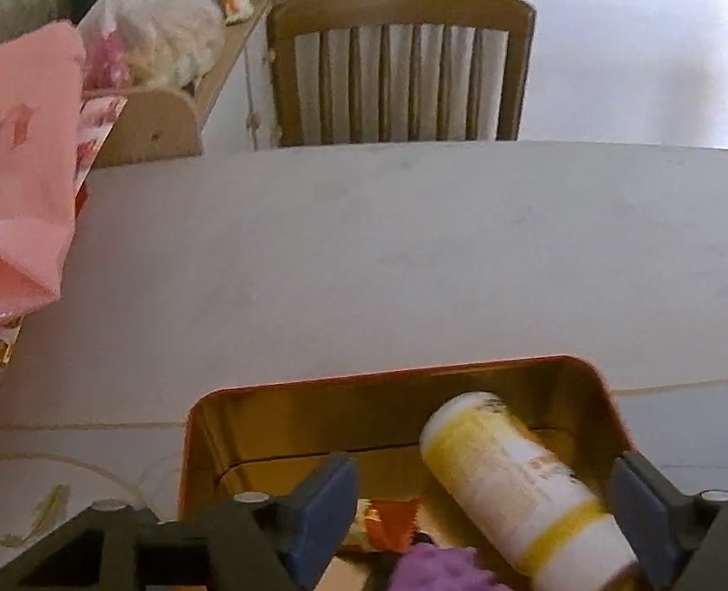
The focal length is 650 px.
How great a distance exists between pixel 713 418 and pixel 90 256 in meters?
0.449

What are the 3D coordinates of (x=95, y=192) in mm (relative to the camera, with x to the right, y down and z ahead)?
(-248, -92, 549)

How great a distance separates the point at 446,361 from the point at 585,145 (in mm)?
310

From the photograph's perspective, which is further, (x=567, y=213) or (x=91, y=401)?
(x=567, y=213)

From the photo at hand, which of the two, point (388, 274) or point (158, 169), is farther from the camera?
point (158, 169)

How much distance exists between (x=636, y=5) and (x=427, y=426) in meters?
1.106

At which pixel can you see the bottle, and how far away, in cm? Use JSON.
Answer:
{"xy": [536, 504], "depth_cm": 23.1}

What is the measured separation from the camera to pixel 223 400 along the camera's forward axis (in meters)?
0.278

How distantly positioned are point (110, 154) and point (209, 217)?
0.165 m

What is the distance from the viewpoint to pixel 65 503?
0.998ft

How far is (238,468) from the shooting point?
0.305 metres

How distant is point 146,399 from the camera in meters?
0.359

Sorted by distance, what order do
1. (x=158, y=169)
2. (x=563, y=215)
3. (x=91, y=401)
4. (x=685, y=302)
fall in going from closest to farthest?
(x=91, y=401) → (x=685, y=302) → (x=563, y=215) → (x=158, y=169)

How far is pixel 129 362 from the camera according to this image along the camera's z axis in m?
0.383

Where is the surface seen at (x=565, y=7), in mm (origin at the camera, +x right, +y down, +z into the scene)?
(354, -541, 1073)

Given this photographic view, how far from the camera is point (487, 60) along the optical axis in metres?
1.061

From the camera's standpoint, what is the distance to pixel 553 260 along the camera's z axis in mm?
435

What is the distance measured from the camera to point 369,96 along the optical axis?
1.124 metres
